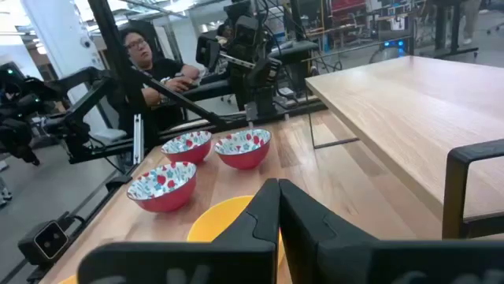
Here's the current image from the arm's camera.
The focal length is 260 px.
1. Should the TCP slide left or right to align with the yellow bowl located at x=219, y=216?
left
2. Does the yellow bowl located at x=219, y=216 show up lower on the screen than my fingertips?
yes
